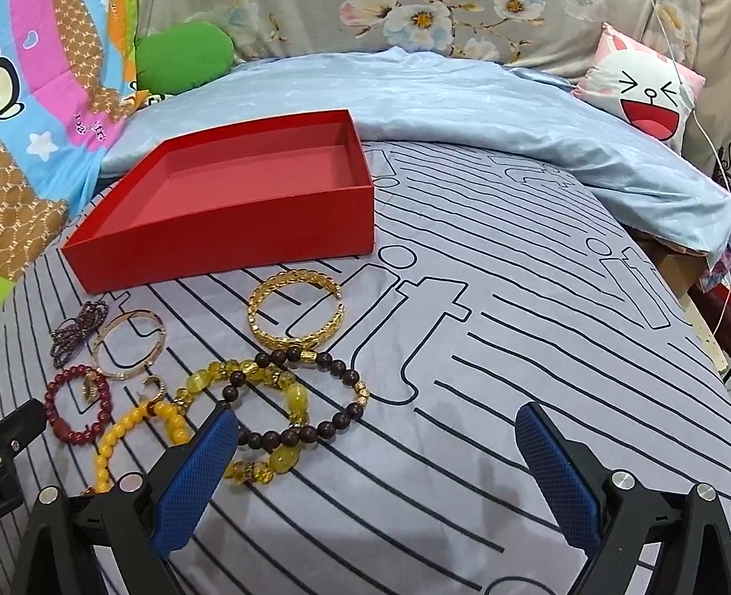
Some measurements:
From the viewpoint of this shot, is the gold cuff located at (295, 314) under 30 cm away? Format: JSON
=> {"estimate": true}
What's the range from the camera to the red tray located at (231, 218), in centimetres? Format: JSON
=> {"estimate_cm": 19.8}
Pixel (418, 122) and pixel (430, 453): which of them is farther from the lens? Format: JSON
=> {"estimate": "pixel (418, 122)"}
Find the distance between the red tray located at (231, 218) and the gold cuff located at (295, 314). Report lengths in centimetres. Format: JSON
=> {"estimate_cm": 7.2}
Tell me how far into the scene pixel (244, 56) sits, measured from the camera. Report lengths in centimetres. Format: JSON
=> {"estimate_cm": 92.1}
